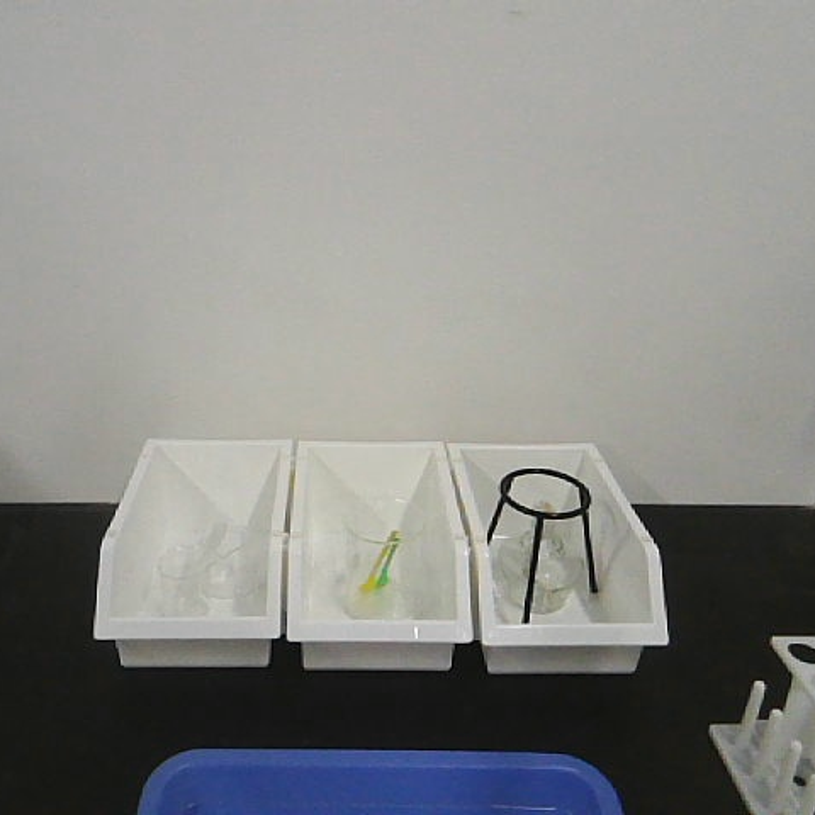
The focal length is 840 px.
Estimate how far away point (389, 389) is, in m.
0.920
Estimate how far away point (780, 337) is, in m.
0.894
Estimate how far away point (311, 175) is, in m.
0.825
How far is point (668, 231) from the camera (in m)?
0.854
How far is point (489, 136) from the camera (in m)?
0.809
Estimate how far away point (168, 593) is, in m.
0.816
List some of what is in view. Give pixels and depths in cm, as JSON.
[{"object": "glass flask in right bin", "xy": [554, 588], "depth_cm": 81.3}, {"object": "yellow green stirrers", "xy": [377, 579], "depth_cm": 81.6}, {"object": "beaker in middle bin", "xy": [376, 527], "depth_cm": 89.3}, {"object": "glassware in left bin", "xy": [187, 581], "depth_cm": 82.4}, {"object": "black wire tripod stand", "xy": [586, 489], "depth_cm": 84.6}]
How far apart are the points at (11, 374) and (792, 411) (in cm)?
86.4
